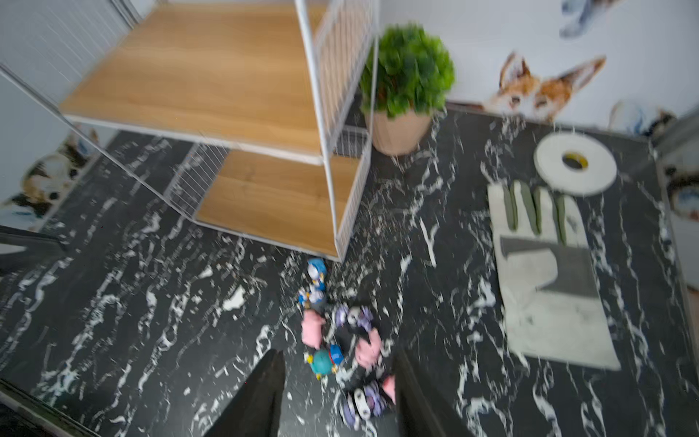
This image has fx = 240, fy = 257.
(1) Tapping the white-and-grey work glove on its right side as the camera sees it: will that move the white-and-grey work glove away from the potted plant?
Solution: No.
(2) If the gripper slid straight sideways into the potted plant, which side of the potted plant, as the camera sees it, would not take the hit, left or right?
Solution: Right.
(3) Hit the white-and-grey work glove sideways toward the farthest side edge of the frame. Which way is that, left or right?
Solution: Left.
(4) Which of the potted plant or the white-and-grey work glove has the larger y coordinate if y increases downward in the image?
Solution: The white-and-grey work glove.
